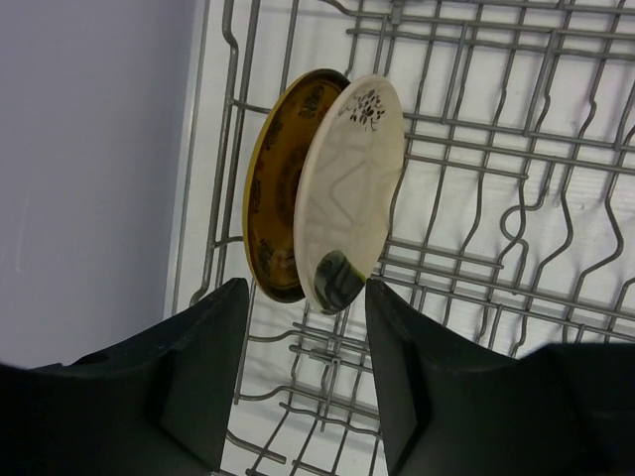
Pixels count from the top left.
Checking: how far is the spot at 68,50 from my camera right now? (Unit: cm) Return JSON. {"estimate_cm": 25.8}
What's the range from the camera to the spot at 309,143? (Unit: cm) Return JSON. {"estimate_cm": 23.8}
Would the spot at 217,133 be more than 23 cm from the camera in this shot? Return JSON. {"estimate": true}
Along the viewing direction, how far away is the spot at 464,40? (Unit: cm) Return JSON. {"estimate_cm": 27.5}
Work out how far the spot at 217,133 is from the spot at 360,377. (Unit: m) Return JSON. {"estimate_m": 0.252}
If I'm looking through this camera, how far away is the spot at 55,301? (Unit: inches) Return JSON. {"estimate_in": 11.6}
